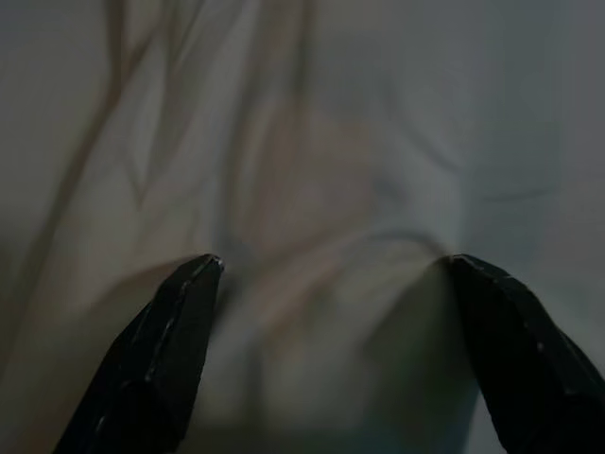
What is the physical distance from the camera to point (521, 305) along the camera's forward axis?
7.9 cm

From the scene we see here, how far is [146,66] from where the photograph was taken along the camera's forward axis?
0.445 ft

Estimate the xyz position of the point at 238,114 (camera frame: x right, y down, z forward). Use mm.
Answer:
(-22, -36, 124)

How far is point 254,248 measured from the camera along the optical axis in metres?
0.11

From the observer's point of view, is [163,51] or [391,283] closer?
[391,283]

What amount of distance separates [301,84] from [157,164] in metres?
0.05

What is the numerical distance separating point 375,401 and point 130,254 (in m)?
0.08

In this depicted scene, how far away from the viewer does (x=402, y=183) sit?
0.11 meters

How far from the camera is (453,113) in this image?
0.379 ft

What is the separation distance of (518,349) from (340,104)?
3.21 inches

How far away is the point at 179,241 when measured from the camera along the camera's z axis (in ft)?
0.39

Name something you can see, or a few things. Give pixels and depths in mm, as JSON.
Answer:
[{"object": "pillow fabric", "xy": [321, 190], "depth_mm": 112}]

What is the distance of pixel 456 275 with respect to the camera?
0.10 metres

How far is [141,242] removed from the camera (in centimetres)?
11.6

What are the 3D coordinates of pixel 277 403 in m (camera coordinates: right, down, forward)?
(-0.008, 0.045, 0.096)

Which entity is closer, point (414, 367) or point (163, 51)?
point (414, 367)

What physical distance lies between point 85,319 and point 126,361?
0.129ft
